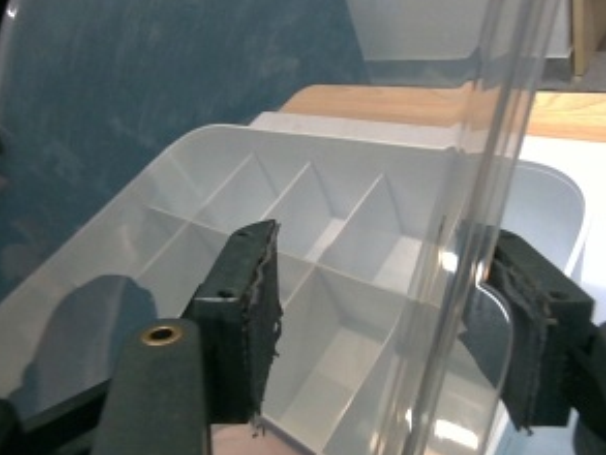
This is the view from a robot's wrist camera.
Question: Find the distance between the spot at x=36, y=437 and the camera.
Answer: 6.2 cm.

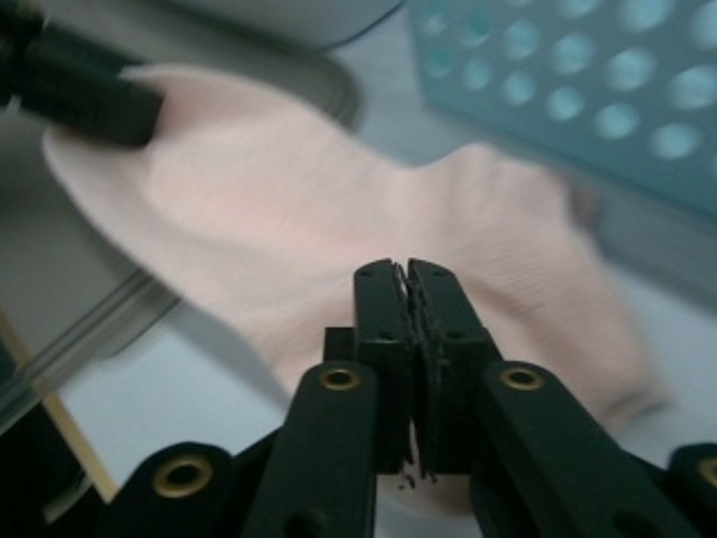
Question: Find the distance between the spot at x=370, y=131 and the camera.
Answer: 18.1 cm.

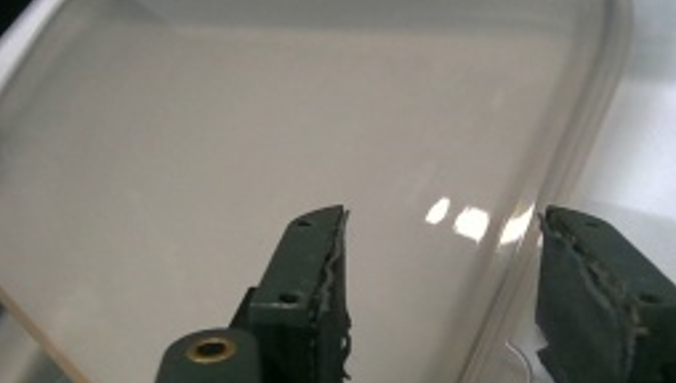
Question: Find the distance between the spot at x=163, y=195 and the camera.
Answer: 20.5 cm.

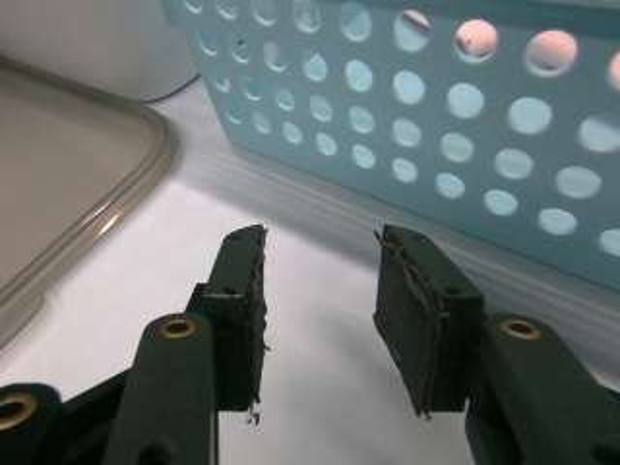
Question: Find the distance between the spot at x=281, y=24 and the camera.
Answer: 12.0 cm.

